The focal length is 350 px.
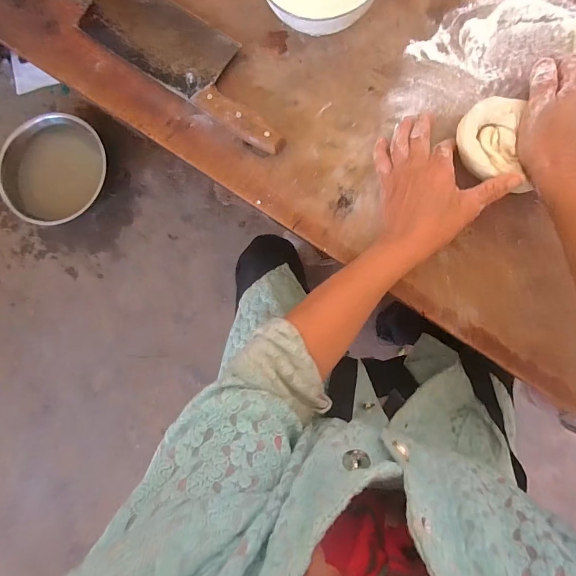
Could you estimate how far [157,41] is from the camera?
393 millimetres

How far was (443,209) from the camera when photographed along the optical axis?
0.33 meters

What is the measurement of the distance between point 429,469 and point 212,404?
17.6 centimetres

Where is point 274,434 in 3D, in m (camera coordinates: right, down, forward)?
(-0.011, 0.112, 0.284)

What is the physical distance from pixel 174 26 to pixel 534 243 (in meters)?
0.49

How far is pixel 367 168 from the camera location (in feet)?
1.29

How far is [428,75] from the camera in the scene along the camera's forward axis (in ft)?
1.26

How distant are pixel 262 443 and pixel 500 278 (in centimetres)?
29.6

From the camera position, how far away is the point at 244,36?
39.5cm

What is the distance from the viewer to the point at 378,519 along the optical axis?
0.23 metres

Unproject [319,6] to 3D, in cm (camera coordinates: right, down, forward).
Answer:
(3.2, -28.9, 32.8)

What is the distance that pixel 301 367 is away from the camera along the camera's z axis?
0.32 metres

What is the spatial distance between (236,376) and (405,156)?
0.28 m

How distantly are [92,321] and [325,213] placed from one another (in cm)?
86.7

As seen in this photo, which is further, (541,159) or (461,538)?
(541,159)

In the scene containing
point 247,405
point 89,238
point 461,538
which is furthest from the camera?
point 89,238

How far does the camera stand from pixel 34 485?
45.06 inches

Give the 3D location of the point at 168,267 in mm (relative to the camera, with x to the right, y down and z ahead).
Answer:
(-349, -65, 1008)

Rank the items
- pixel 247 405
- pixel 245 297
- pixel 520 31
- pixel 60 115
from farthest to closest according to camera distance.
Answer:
pixel 60 115 > pixel 245 297 > pixel 520 31 > pixel 247 405

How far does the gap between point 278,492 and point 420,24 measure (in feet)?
1.61

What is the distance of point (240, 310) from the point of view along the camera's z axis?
0.57 metres

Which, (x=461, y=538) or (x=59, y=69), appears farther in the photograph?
(x=59, y=69)

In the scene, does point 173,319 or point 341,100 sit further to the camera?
point 173,319
